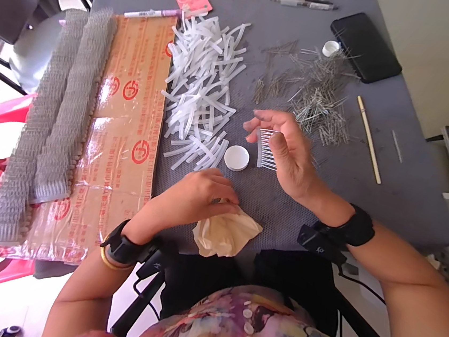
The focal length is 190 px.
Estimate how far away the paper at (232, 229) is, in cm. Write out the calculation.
Opposite edges: (198, 250), (262, 227)
True size across the line of sight ≈ 10.5 cm
Apparent size = √((262 − 198)² + (250 − 227)²) = 68 px
Distance from the camera = focal length × true size / apparent size = 190 × 10.5 / 68 = 29.3 cm
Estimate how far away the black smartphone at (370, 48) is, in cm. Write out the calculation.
Opposite edges: (346, 16), (383, 79)
True size across the line of sight ≈ 14.8 cm
Apparent size = √((383 − 346)² + (79 − 16)²) = 73 px
Distance from the camera = focal length × true size / apparent size = 190 × 14.8 / 73 = 38.5 cm
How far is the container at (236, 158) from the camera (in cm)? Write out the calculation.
Opposite edges: (236, 145), (236, 171)
True size across the line of sight ≈ 4.7 cm
Apparent size = 171 − 145 = 26 px
Distance from the camera = focal length × true size / apparent size = 190 × 4.7 / 26 = 34.3 cm
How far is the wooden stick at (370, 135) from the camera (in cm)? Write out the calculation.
Opposite edges: (359, 95), (380, 184)
True size across the line of sight ≈ 16.5 cm
Apparent size = √((380 − 359)² + (184 − 95)²) = 91 px
Distance from the camera = focal length × true size / apparent size = 190 × 16.5 / 91 = 34.5 cm
